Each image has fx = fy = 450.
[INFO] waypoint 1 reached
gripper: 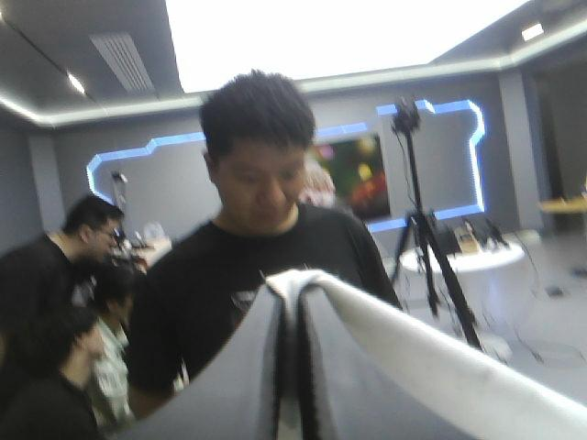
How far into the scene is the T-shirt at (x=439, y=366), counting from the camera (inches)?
approximately 4.9 inches
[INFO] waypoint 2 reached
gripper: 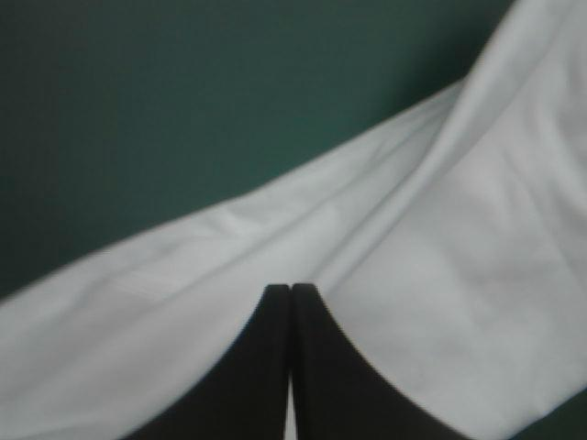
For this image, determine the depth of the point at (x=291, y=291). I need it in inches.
approximately 4.3 inches
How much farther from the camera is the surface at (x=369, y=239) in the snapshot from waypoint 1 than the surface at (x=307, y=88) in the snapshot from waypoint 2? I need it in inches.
17.7 inches
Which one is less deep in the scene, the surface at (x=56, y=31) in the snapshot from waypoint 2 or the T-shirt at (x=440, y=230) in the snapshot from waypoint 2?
the surface at (x=56, y=31) in the snapshot from waypoint 2
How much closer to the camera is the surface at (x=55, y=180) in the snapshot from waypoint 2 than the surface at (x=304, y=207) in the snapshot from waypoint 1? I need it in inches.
18.5 inches
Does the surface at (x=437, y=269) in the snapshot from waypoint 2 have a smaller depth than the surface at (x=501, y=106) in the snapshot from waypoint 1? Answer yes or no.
yes
